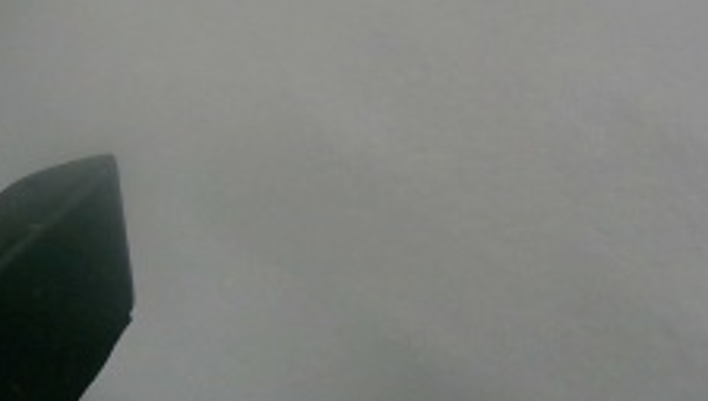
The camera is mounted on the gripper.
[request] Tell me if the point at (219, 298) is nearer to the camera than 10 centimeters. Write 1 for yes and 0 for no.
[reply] 0
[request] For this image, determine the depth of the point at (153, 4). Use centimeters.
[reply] Close to 23.7 centimeters.
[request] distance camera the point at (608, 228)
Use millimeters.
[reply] 189 millimeters, roughly.
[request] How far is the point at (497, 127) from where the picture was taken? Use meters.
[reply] The camera is 0.205 meters from the point at (497, 127).
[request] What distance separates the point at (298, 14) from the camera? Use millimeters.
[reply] That's 229 millimeters.
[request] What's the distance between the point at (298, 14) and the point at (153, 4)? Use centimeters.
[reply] I get 5.1 centimeters.
